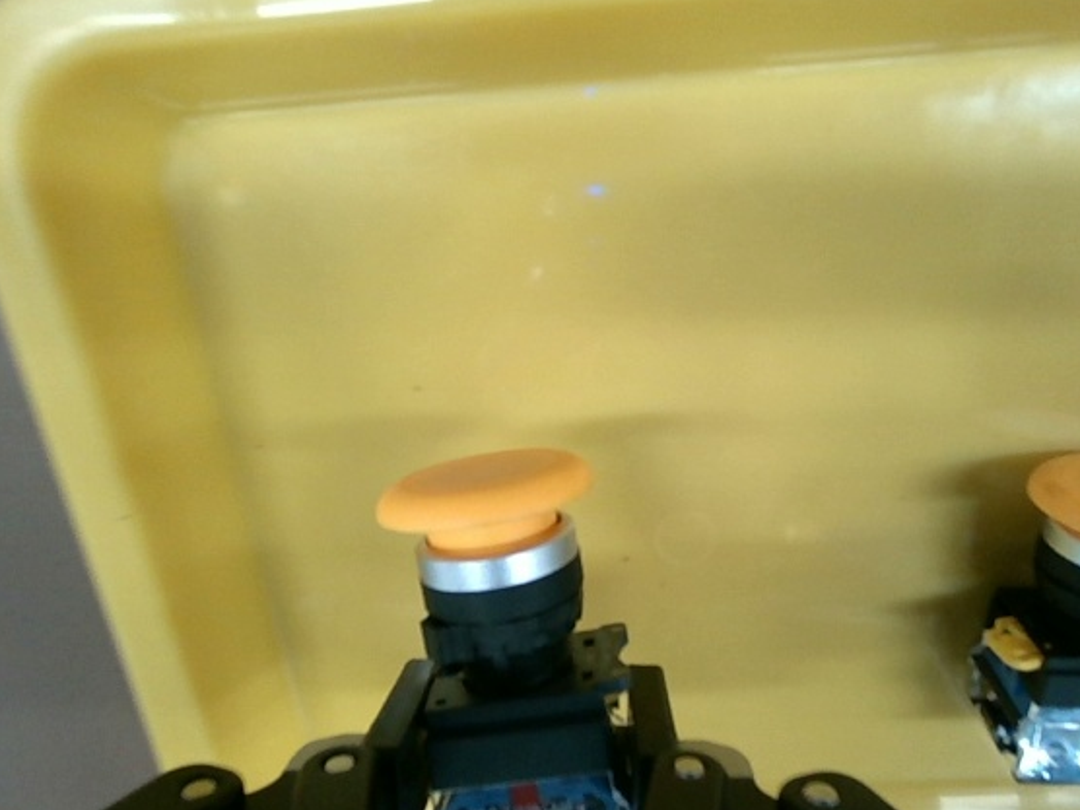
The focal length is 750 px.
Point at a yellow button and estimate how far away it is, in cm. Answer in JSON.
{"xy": [486, 500], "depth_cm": 13.0}
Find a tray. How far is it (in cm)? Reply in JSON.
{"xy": [777, 255], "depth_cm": 16.8}
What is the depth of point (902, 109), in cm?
15.6
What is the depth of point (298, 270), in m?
0.17
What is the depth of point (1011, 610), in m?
0.18
